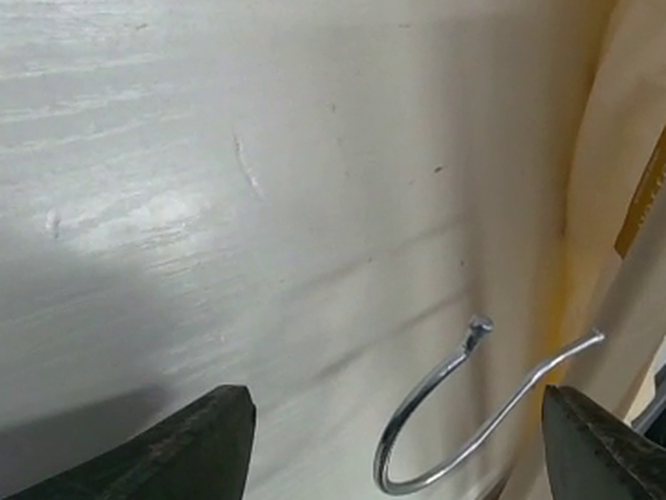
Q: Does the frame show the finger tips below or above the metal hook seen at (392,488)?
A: above
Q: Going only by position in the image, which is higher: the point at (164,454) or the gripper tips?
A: the gripper tips
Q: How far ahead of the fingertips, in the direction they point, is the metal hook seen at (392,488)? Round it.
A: 2cm
